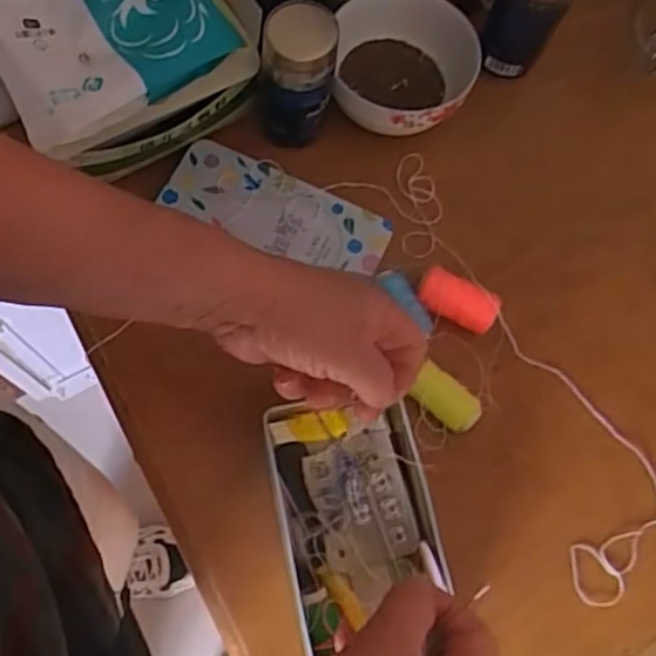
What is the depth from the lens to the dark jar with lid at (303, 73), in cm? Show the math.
Edge pixels: (304, 0), (290, 147)
Real size across the line of sight ≈ 10.3 cm
Apparent size = √((304 - 290)² + (147 - 0)²) = 148 px
Focal length ≈ 720 px
Distance = focal length × real size / apparent size = 720 × 10.3 / 148 = 50.1 cm
